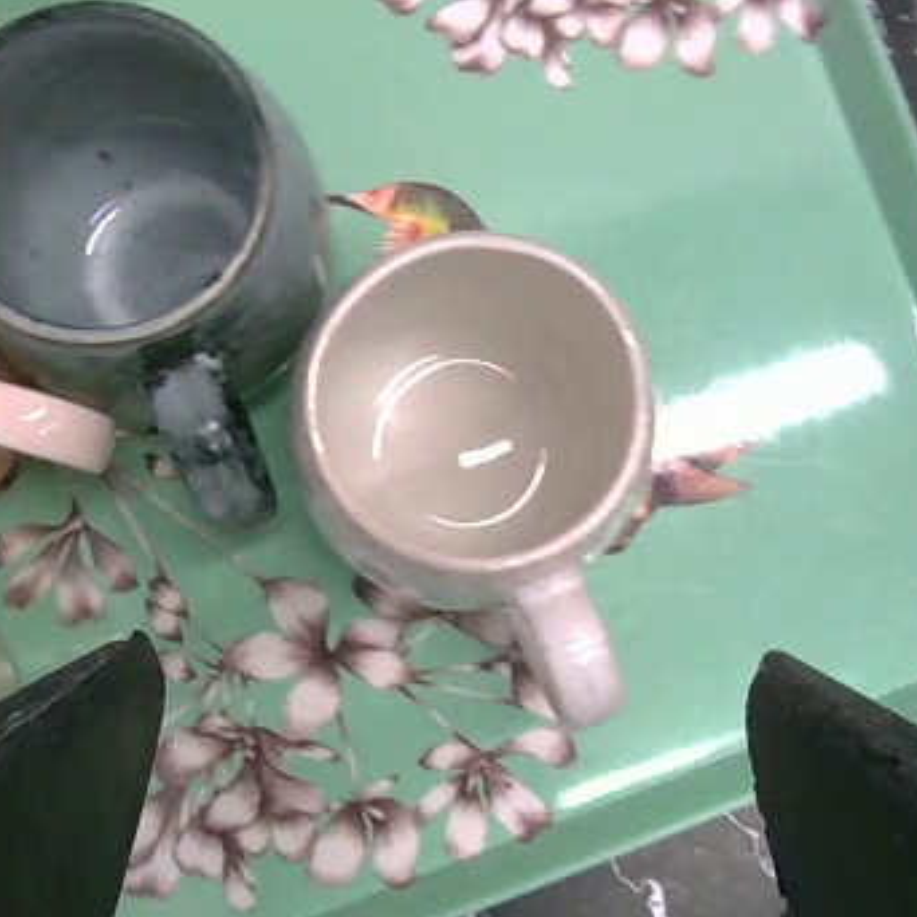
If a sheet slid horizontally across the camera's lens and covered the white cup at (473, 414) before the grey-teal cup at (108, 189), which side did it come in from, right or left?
right
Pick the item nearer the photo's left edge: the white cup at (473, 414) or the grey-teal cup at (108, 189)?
the grey-teal cup
